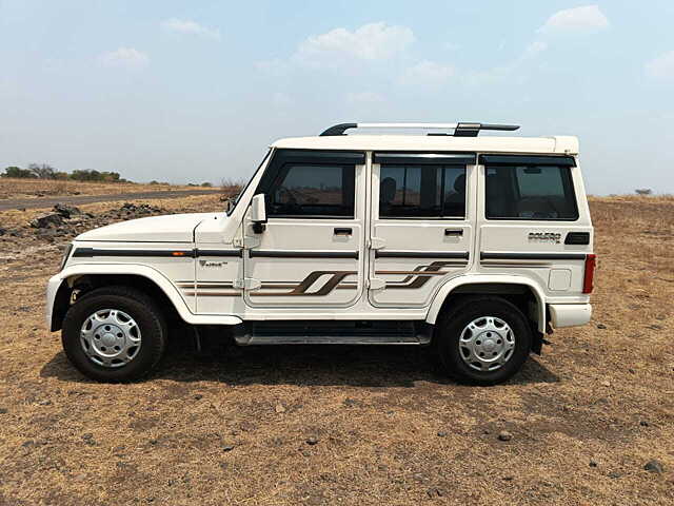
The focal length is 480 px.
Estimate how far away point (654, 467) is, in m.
3.328
